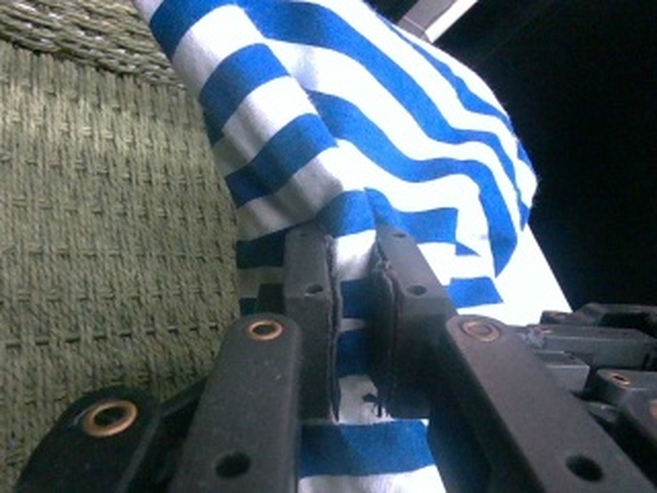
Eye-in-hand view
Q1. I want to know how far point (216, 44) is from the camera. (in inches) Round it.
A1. 4 in.

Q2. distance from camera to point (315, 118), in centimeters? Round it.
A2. 10 cm.

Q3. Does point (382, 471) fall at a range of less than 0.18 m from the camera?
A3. Yes.

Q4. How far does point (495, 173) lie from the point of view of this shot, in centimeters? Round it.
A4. 17 cm.

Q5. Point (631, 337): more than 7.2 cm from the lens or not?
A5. Yes.

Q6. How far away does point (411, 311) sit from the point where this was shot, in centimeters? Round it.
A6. 8 cm.

